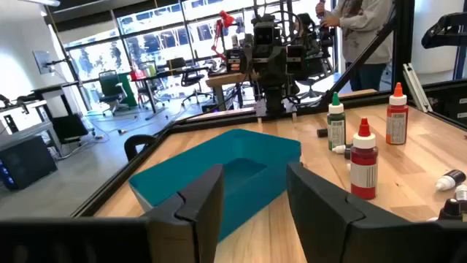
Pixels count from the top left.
1. Distance from the end of the fingers to the red-orange bottle at 398,108, please. Report lengths in metres. Number only.
0.45
2. Can you tell how far the teal tray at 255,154 is from the camera? Report lengths in metres. Number only.
0.49
3. Say whether the arm needs to shift left or right to align with the red bottle at 363,150.
right
4. What is the projected distance from the fingertips to the red bottle at 363,150 along the approach direction? Report lengths in metres. Number only.
0.19
